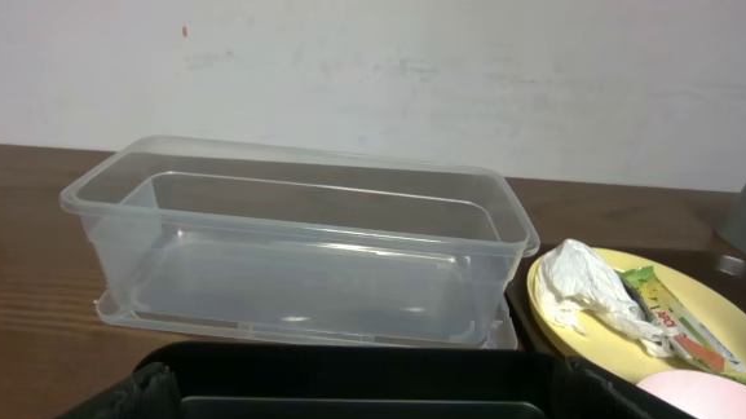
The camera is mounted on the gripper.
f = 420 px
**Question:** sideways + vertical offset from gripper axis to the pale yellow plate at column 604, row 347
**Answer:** You'd move 7.7 in to the right and 6.1 in down.

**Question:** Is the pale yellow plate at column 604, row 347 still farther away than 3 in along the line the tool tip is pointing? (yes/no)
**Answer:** yes

